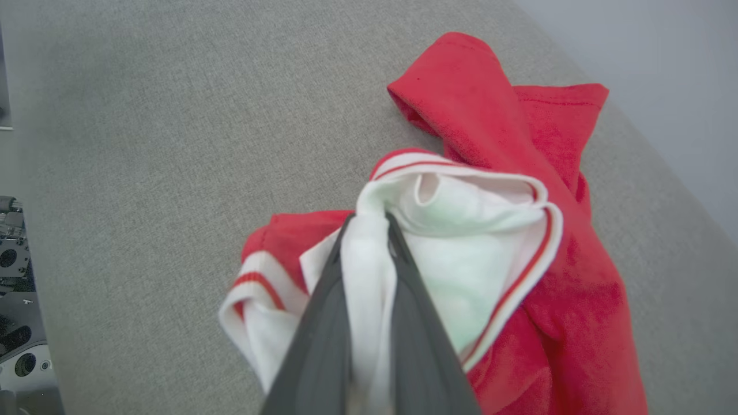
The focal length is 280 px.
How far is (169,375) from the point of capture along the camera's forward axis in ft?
0.52

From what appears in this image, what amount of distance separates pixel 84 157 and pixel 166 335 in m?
0.15

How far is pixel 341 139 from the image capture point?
0.20 m

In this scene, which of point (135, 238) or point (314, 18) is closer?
point (135, 238)

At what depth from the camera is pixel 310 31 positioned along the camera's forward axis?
9.45 inches

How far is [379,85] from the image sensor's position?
0.740ft

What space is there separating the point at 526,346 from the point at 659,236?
17.0 centimetres

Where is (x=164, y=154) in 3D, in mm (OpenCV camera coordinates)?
(-144, -36, 198)

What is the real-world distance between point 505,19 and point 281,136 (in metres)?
0.27

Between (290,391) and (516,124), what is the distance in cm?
19.0

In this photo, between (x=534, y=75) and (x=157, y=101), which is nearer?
(x=157, y=101)

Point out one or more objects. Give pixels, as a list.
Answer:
- white sleeve (461, 230)

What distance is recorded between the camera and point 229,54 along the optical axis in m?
0.23

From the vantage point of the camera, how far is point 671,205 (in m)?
0.23

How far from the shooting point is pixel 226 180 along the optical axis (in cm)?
19.1

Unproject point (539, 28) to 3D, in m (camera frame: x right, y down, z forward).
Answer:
(0.188, -0.190, 0.296)

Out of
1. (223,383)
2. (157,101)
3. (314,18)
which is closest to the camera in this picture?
(223,383)

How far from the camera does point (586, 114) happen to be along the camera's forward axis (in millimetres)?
189
